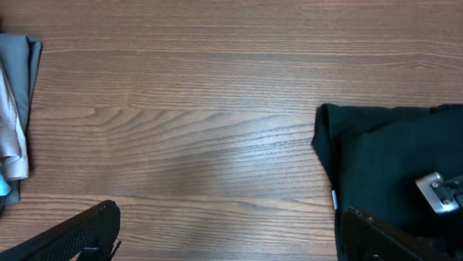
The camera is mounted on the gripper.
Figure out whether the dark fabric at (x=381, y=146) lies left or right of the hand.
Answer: It's right for the dark fabric at (x=381, y=146).
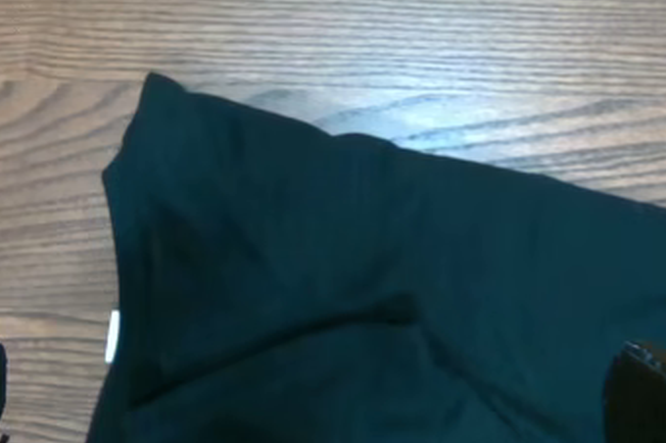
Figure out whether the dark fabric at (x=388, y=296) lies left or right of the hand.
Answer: It's right for the dark fabric at (x=388, y=296).
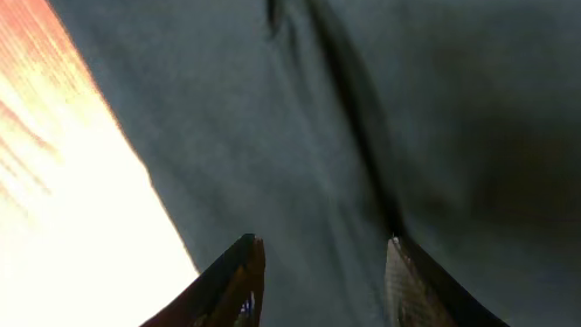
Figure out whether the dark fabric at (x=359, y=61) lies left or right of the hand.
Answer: It's right for the dark fabric at (x=359, y=61).
